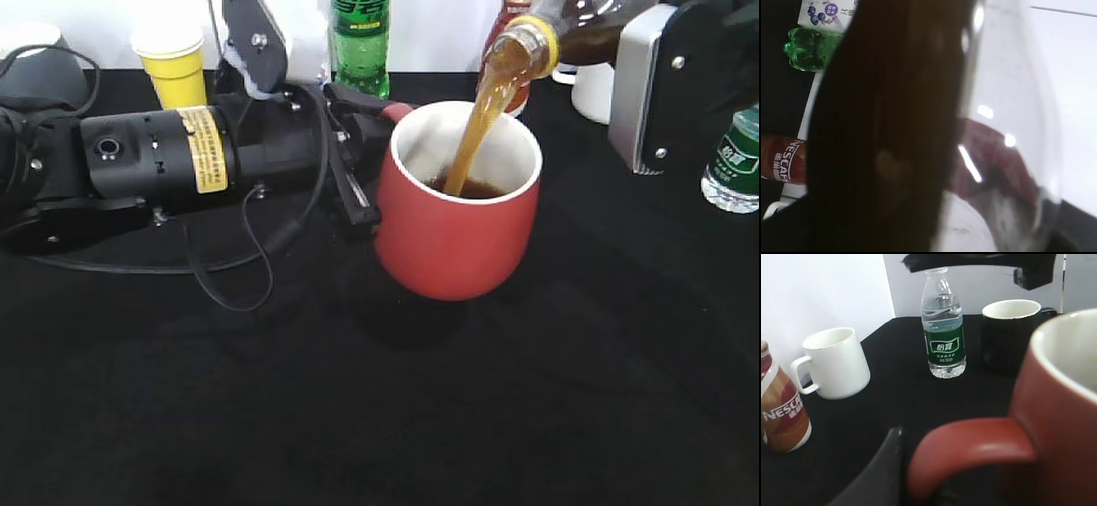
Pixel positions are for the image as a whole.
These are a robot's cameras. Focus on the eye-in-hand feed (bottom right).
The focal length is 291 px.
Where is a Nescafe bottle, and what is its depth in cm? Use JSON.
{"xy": [774, 400], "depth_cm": 33.7}
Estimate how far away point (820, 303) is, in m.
0.559
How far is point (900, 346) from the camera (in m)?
0.608
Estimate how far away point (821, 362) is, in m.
0.436
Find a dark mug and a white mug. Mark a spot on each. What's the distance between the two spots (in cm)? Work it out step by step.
Dark mug: pixel (1011, 334), depth ≈ 41.5 cm
White mug: pixel (833, 363), depth ≈ 43.9 cm
Difference across the image ≈ 26.1 cm
Depth difference = 43.9 - 41.5 = 2.4 cm
Straight-line distance = √(difference across the image² + depth difference²) = √(26.1² + 2.4²) = 26.2 cm
